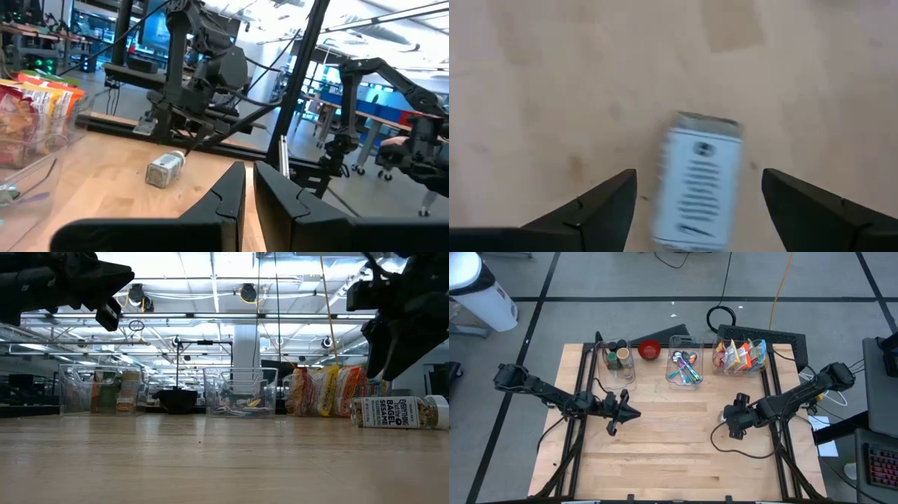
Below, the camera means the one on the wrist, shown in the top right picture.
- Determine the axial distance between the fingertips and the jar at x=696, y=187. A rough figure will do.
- Roughly 0.02 m
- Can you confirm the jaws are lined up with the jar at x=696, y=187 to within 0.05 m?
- Yes
